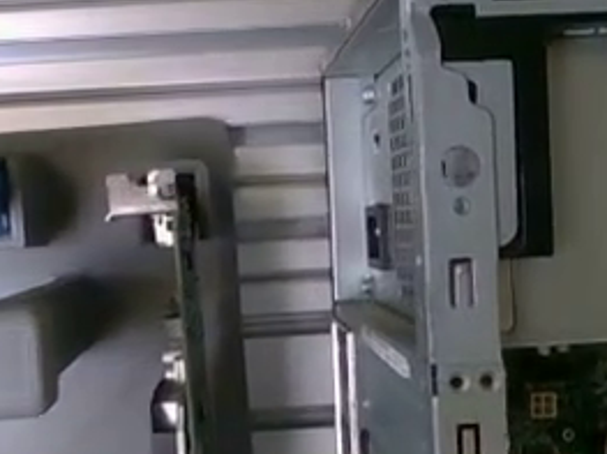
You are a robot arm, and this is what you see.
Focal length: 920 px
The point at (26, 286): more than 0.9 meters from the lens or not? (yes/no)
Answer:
No.
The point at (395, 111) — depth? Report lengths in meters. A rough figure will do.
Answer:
0.30 meters from the camera.
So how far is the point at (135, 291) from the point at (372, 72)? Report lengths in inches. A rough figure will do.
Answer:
Just about 5 inches.
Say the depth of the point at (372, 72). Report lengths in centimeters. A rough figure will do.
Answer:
About 34 centimeters.
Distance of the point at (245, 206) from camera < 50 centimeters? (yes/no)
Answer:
Yes.
